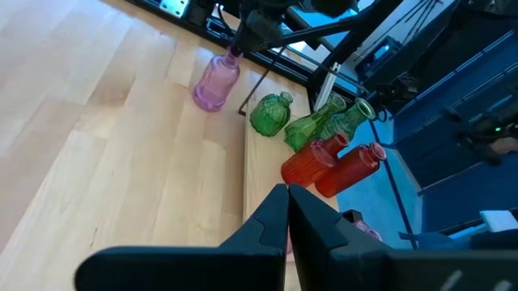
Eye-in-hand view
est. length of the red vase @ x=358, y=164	13.7 cm.
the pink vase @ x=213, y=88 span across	5.4 cm.
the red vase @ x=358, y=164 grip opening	4.8 cm.
